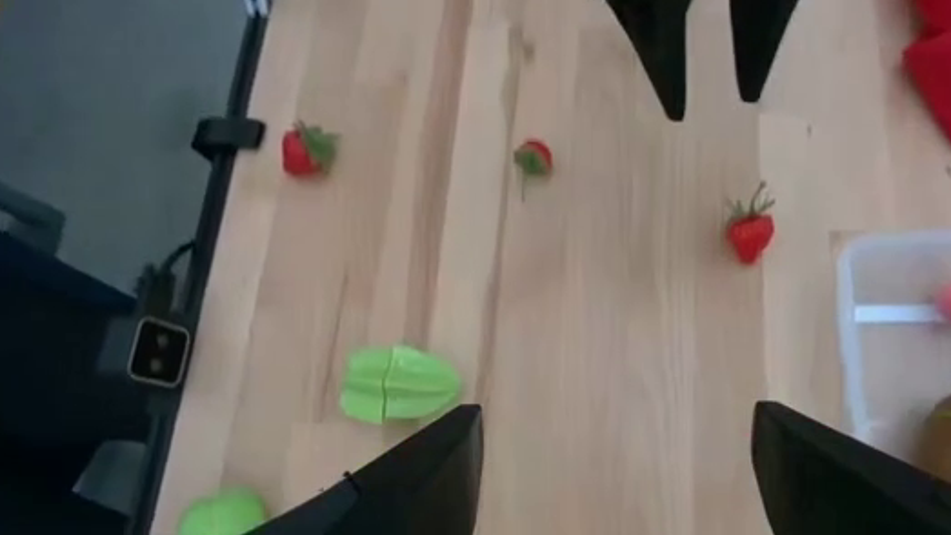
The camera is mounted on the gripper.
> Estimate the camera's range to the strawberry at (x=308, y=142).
0.447 m
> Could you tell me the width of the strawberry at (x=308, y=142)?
0.038 m
